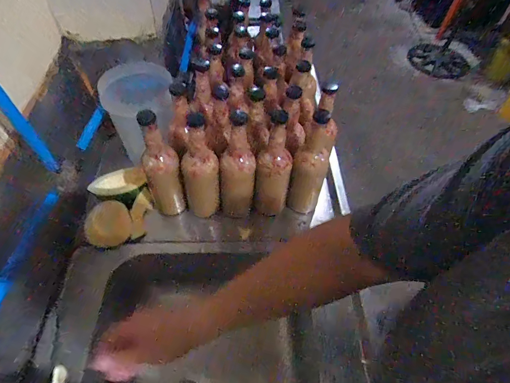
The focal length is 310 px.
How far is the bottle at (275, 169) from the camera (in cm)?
70.4
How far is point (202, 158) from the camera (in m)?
0.648
